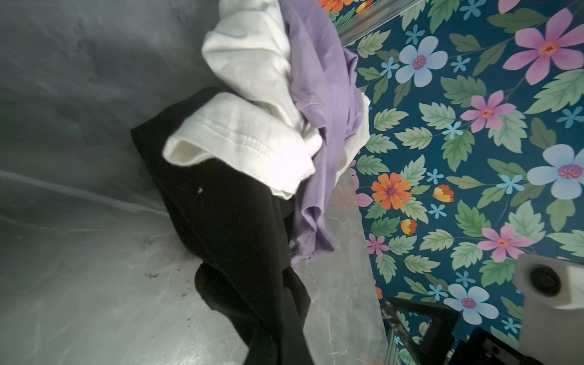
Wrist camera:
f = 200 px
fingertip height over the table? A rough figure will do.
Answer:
roughly 0.10 metres
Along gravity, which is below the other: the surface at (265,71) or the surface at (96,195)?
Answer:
the surface at (96,195)
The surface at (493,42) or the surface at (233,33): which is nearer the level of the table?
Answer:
the surface at (233,33)
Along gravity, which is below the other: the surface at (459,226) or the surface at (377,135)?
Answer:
the surface at (377,135)
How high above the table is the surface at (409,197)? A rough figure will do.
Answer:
roughly 0.10 metres
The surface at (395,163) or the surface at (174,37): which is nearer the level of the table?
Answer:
the surface at (174,37)
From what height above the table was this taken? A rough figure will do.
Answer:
roughly 0.17 metres
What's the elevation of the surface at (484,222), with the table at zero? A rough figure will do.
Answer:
roughly 0.22 metres
